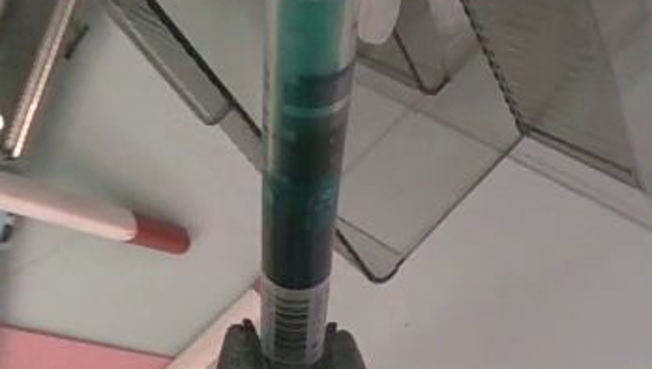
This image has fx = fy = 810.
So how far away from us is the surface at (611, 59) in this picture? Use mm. 202
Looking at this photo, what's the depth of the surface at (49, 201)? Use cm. 28
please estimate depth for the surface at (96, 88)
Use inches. 12
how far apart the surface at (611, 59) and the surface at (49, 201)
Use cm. 19
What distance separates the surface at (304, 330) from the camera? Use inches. 4
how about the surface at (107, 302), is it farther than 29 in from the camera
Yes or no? no
